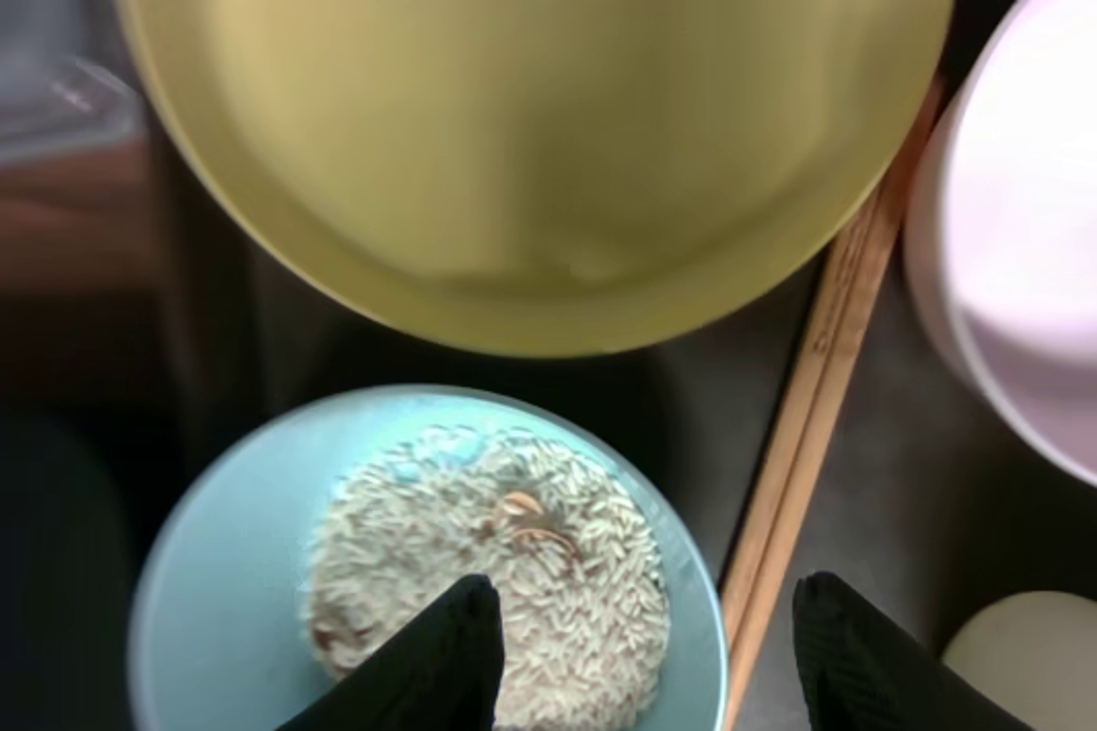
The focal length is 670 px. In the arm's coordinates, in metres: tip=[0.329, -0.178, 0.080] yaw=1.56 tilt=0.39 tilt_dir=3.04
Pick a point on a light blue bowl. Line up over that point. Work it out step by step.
Light blue bowl: pixel (227, 672)
Spot straight below the gripper: (626, 486)
Error right in the picture ≈ -0.092 m
Error up in the picture ≈ -0.040 m
Picture right, in the arm's axes = (cos(yaw), sin(yaw)) = (cos(1.56), sin(1.56)) = (0.011, 1.000)
Picture up, in the arm's axes = (-sin(yaw), cos(yaw)) = (-1.000, 0.011)
Move = error right × picture right + error up × picture up = -0.092 × (0.011, 1.000) + (-0.040) × (-1.000, 0.011) = (0.039, -0.092) m
New position = tip + move = (0.329, -0.178) + (0.039, -0.092) = (0.368, -0.270) m
Length of the move = √(0.039² + (-0.092)²) = 0.100 m
Lined up to begin with (within 0.02 m)? 0.100 ≥ 0.02, so no
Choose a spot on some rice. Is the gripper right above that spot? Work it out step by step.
Rice: pixel (422, 526)
Spot straight below the gripper: (626, 486)
Error right in the picture ≈ -0.053 m
Error up in the picture ≈ -0.013 m
Picture right, in the arm's axes = (cos(yaw), sin(yaw)) = (cos(1.56), sin(1.56)) = (0.011, 1.000)
Picture up, in the arm's axes = (-sin(yaw), cos(yaw)) = (-1.000, 0.011)
Move = error right × picture right + error up × picture up = -0.053 × (0.011, 1.000) + (-0.013) × (-1.000, 0.011) = (0.012, -0.053) m
New position = tip + move = (0.329, -0.178) + (0.012, -0.053) = (0.341, -0.231) m
Length of the move = √(0.012² + (-0.053)²) = 0.054 m
Lined up (within 0.02 m)? 0.054 ≥ 0.02, so no
